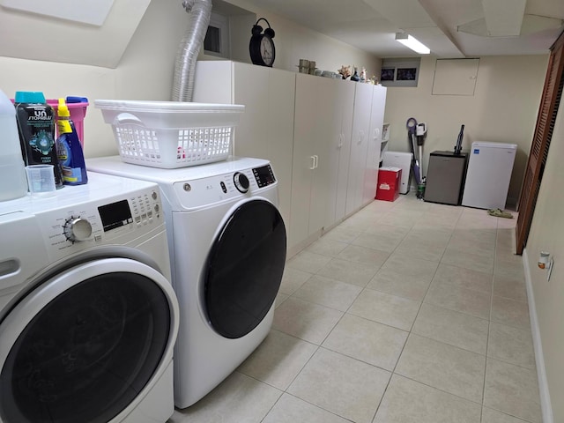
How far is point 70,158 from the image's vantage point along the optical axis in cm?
122

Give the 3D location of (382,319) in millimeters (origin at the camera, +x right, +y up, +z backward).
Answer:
(640, -685, -2346)

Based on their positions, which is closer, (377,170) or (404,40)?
(404,40)

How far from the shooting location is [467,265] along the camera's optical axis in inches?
126

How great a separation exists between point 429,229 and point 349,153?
125 centimetres

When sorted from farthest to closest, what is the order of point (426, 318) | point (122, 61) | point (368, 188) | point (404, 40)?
point (368, 188), point (404, 40), point (426, 318), point (122, 61)

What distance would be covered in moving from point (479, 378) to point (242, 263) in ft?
4.46

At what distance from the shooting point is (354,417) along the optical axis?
1618 mm

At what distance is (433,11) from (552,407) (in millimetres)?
2558

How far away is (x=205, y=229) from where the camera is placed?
1399 millimetres

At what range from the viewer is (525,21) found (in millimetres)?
3119

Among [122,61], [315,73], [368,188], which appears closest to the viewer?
[122,61]

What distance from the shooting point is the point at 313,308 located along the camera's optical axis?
2438mm

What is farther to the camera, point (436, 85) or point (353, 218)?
point (436, 85)

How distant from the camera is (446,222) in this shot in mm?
4391

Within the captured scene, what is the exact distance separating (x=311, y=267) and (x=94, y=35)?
216 centimetres

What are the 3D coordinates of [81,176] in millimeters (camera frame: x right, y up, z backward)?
(-677, 118, -1248)

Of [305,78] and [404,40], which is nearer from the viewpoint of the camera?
[305,78]

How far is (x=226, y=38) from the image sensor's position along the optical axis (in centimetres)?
284

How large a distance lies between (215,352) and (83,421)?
0.60 meters

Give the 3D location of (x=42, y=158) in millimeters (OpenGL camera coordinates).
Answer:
(-747, 166, -1153)

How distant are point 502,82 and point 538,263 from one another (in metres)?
3.62

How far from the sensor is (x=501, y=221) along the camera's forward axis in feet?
14.8
